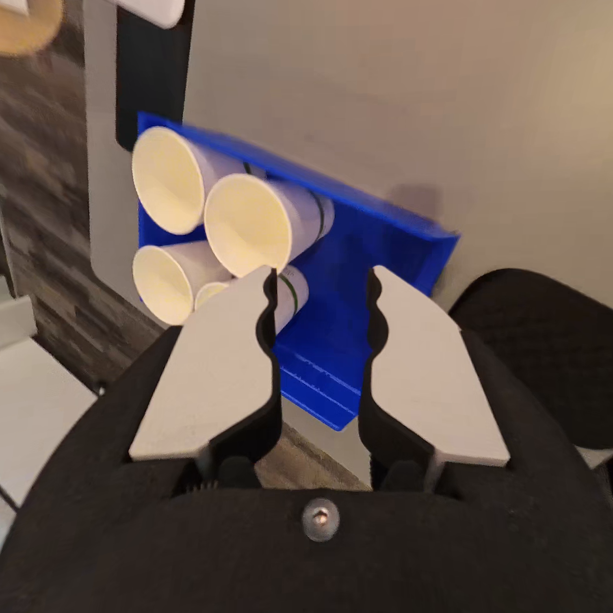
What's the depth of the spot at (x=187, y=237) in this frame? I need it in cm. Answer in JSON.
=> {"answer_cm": 40.5}
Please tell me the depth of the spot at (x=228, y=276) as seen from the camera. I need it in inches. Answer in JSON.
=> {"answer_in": 15.5}
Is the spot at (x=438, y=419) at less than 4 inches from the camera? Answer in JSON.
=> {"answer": true}
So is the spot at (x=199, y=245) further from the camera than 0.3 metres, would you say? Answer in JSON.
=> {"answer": true}
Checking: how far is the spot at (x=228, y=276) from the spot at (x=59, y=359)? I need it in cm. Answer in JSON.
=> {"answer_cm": 332.9}
